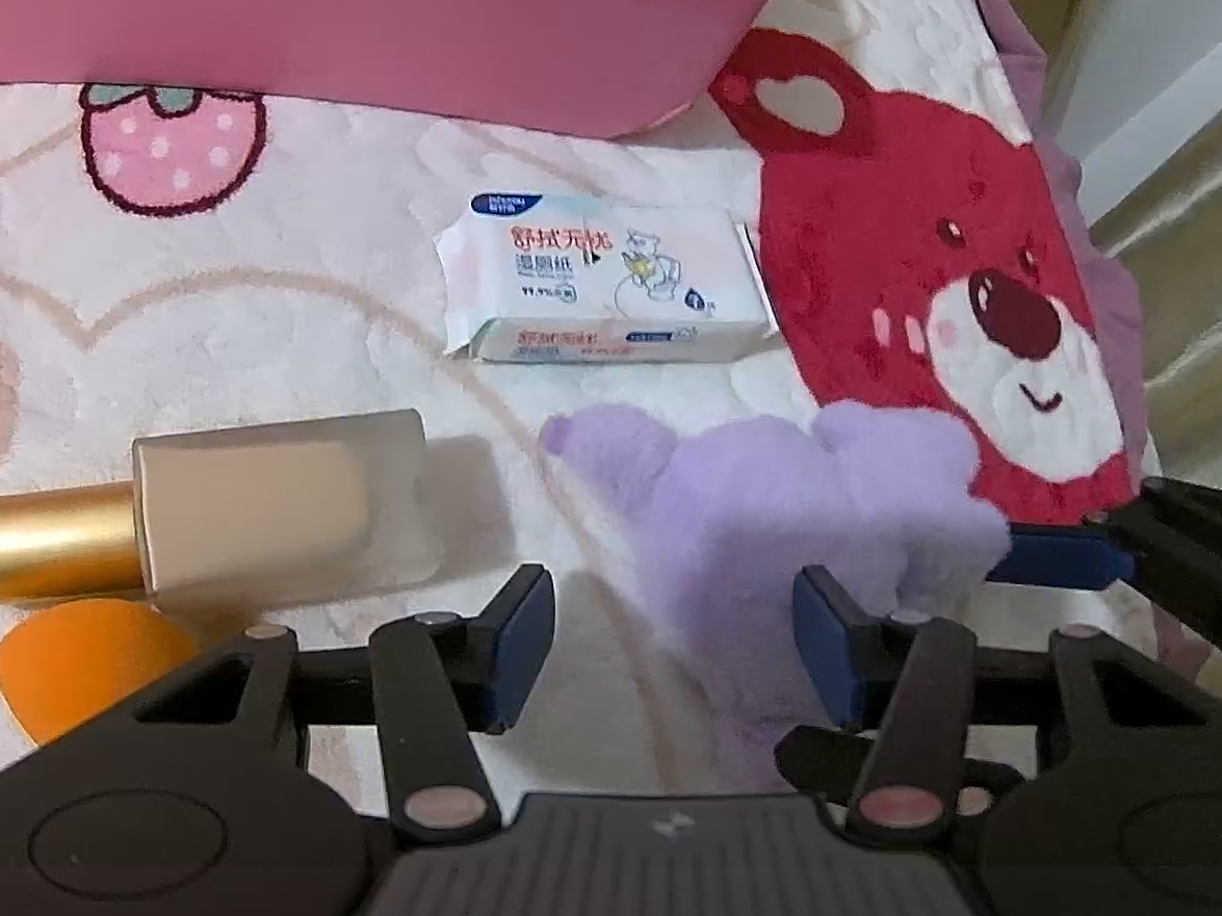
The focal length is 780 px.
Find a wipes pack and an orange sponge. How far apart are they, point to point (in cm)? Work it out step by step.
Wipes pack: at (604, 291), depth: about 19.7 cm
Orange sponge: at (89, 660), depth: about 10.9 cm
Difference across the image: about 11.9 cm
Depth difference = 19.7 - 10.9 = 8.8 cm
Straight-line distance = sqrt(difference across the image^2 + depth difference^2) = sqrt(11.9^2 + 8.8^2) = 14.8 cm
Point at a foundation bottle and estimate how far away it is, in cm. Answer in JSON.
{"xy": [245, 504], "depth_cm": 13.6}
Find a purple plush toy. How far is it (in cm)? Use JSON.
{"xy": [765, 530], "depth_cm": 17.1}
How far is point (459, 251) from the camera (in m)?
0.196
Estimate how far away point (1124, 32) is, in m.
0.641
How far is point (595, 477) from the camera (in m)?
0.197
